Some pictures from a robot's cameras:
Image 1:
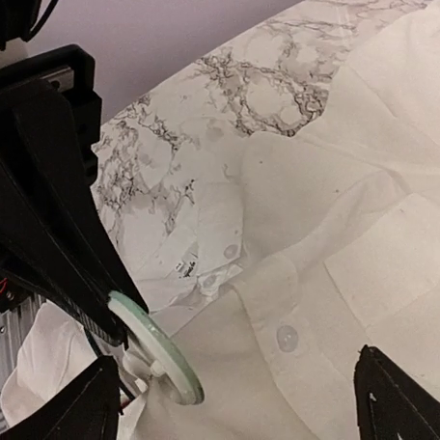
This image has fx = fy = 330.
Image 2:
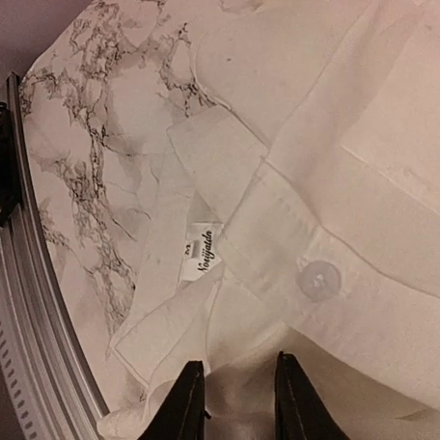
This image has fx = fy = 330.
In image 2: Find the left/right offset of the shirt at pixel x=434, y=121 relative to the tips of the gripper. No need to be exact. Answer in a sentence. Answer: The left/right displacement of the shirt at pixel x=434, y=121 relative to the tool tip is 76 mm right.
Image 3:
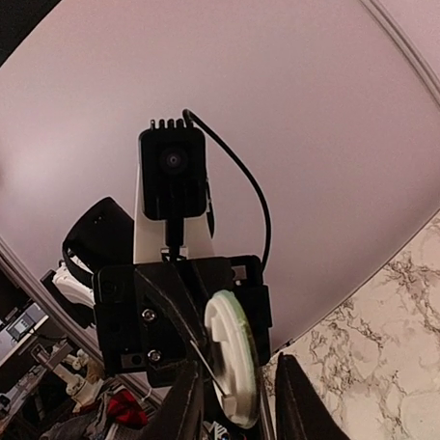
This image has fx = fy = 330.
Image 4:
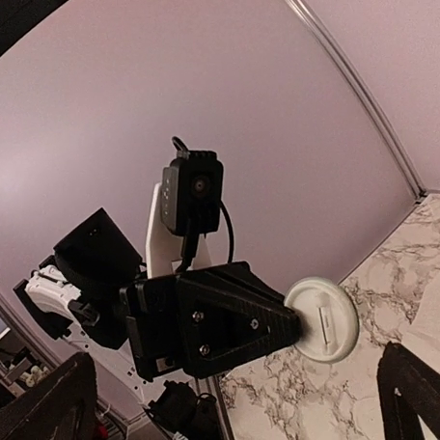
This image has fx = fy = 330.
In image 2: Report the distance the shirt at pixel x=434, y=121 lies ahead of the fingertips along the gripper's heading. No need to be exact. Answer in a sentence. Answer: Along where the gripper points, the separation between its tips and the shirt at pixel x=434, y=121 is 49 mm.
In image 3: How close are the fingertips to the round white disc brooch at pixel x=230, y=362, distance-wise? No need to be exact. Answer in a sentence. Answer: The distance from the fingertips to the round white disc brooch at pixel x=230, y=362 is 12 mm.
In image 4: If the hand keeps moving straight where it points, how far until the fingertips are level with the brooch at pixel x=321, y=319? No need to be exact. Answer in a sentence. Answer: The remaining forward travel before the fingers are even with the brooch at pixel x=321, y=319 is 43 mm.
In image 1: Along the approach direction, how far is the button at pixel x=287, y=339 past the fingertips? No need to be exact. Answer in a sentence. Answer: The gripper's remaining advance to be level with the button at pixel x=287, y=339 is 98 mm.
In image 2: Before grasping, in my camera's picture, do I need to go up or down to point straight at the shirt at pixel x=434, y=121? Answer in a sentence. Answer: In the camera picture, the jaws need to travel toward the shirt at pixel x=434, y=121 by going up.
